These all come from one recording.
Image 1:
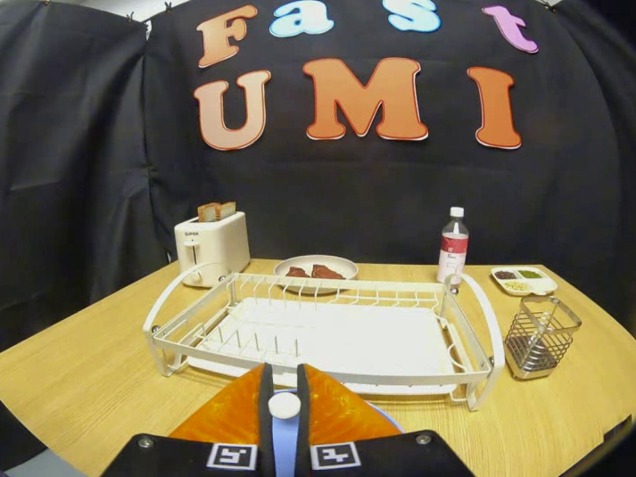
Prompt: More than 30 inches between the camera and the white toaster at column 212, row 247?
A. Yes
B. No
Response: B.

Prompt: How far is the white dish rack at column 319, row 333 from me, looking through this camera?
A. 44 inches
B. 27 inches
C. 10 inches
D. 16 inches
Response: D.

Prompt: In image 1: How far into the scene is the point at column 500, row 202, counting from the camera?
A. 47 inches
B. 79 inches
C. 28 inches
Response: C.

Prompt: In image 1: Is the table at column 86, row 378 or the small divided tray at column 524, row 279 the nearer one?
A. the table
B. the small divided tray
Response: A.

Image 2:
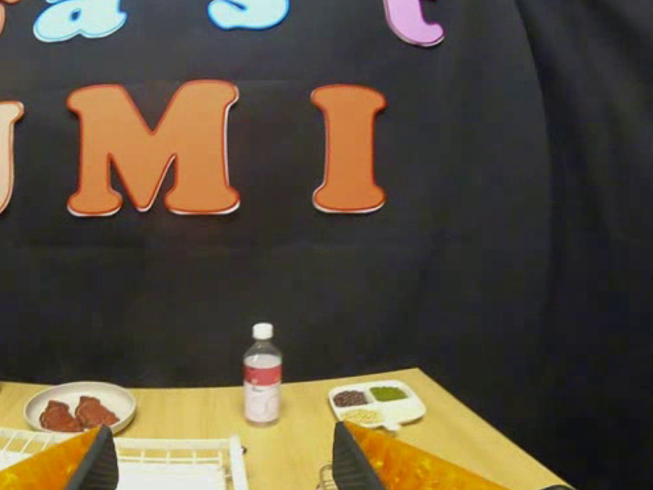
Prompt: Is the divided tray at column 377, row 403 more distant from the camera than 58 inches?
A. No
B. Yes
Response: A.

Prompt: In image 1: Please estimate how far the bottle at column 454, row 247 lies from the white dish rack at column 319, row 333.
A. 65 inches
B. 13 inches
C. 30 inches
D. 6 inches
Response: B.

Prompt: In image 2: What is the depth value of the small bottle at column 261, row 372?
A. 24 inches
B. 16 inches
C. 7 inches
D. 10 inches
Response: A.

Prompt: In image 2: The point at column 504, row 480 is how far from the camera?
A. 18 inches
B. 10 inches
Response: A.

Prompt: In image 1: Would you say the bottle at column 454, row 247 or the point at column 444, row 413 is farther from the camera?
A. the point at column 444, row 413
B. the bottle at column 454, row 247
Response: B.

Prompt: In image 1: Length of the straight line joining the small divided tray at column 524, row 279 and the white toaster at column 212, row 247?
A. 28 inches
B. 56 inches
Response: A.

